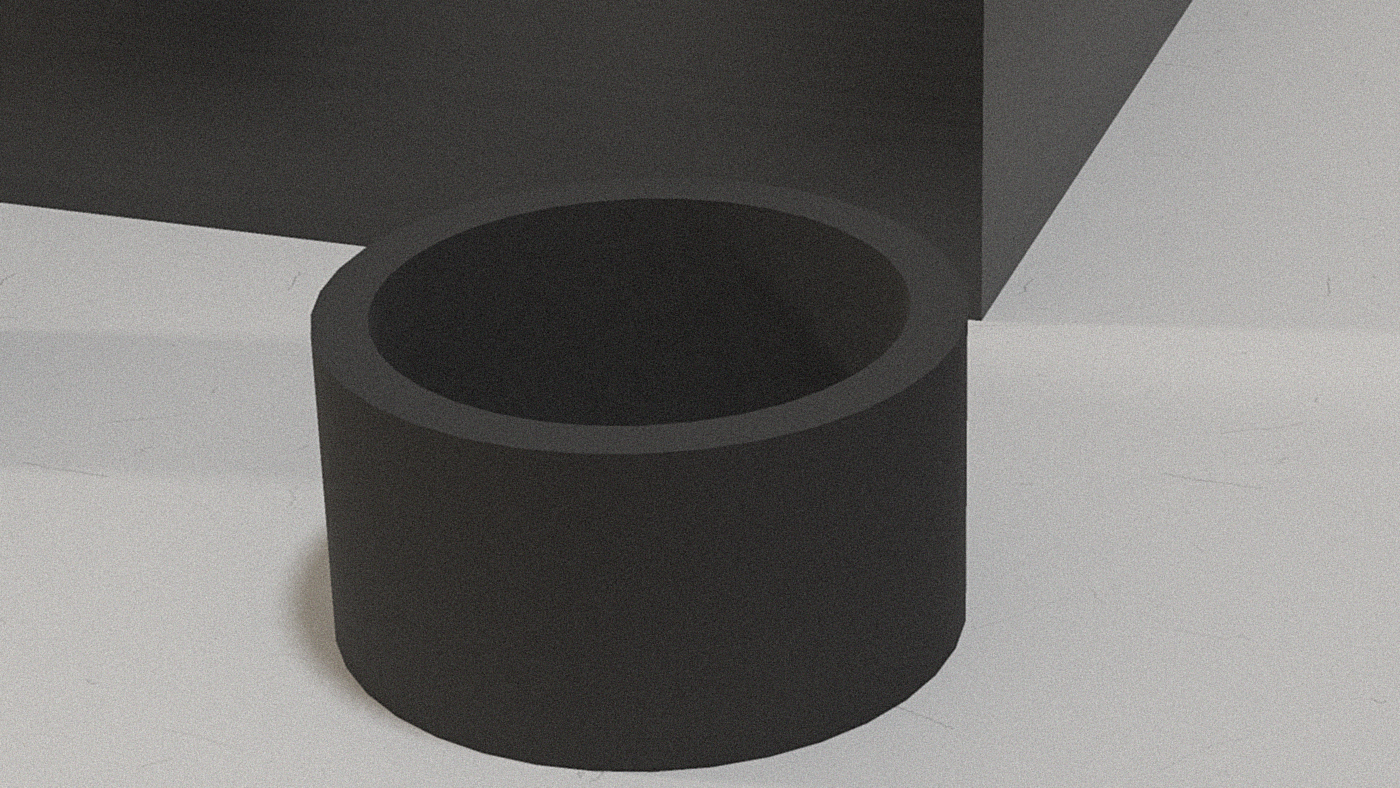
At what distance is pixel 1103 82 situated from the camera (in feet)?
2.213

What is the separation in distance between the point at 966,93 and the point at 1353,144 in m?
0.114

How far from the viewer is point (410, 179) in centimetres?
63.3

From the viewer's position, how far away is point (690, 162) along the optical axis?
0.613m

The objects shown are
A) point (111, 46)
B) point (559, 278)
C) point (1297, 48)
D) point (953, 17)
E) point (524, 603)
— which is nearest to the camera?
point (524, 603)

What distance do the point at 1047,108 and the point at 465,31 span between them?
104 millimetres

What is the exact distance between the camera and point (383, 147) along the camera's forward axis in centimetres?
63.2

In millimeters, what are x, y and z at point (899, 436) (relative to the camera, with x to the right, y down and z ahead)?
(27, 6, 477)

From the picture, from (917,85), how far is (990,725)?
0.141 metres

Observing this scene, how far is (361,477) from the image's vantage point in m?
0.484

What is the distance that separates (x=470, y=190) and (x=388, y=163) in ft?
0.052

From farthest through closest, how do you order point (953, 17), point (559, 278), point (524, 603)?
1. point (953, 17)
2. point (559, 278)
3. point (524, 603)

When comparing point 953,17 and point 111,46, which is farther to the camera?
point 111,46

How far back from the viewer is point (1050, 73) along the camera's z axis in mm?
633

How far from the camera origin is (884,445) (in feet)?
1.560

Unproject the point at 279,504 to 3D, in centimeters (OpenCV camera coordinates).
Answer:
(-6.5, 1.7, 55.4)

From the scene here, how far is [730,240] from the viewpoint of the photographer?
536mm

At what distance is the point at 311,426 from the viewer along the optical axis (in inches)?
22.77

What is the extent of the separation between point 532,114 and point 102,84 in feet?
0.275

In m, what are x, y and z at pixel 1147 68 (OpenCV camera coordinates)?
(0.089, -0.065, 0.711)

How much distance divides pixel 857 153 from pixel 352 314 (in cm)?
12.8

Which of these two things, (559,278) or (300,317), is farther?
(300,317)

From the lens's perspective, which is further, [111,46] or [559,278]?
[111,46]
